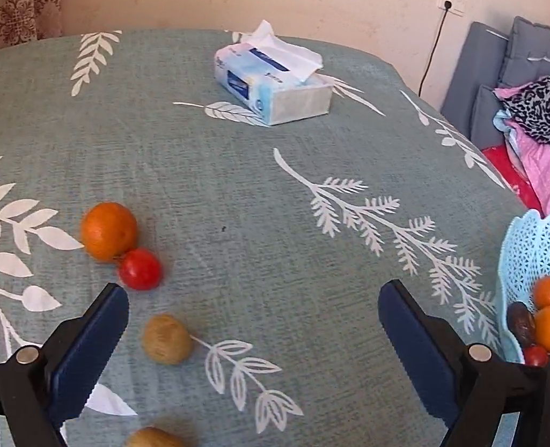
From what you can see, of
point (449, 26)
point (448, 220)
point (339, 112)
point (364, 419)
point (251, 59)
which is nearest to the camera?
point (364, 419)

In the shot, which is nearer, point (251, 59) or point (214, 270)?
point (214, 270)

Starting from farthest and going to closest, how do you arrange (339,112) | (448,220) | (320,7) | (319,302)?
1. (320,7)
2. (339,112)
3. (448,220)
4. (319,302)

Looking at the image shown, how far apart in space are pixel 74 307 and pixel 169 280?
65mm

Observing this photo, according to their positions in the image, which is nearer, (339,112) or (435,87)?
(339,112)

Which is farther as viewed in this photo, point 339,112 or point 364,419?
point 339,112

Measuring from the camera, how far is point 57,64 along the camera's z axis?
0.34 metres

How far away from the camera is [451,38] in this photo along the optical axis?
1198mm

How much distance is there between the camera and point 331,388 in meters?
0.17

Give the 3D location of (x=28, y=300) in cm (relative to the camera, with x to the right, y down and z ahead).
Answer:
(-15.5, 5.3, 16.4)

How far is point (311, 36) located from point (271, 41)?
865 mm

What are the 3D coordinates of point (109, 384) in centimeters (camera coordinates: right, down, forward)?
(-8.8, 9.1, 15.0)

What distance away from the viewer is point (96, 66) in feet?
1.17

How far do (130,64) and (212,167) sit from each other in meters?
0.23

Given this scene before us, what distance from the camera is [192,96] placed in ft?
1.16

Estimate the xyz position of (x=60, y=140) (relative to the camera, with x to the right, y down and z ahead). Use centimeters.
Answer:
(-20.3, -7.5, 25.9)

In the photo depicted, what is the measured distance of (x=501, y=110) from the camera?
46.08 inches

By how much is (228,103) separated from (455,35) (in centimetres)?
142.6

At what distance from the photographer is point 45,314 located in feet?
0.54

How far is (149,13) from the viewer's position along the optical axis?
85.6 centimetres

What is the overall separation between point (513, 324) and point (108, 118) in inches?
16.19

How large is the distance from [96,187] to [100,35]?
31.9 centimetres

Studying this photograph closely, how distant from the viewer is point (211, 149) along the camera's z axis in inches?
11.44
